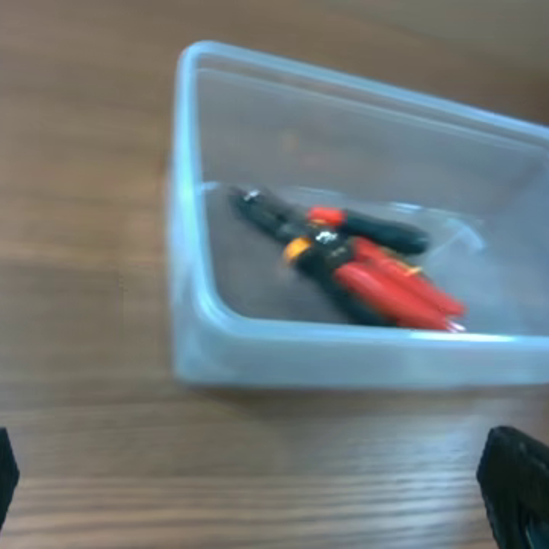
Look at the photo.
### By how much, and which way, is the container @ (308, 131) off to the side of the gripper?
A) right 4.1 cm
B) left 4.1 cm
A)

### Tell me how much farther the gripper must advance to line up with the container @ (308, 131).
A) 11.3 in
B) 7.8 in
A)

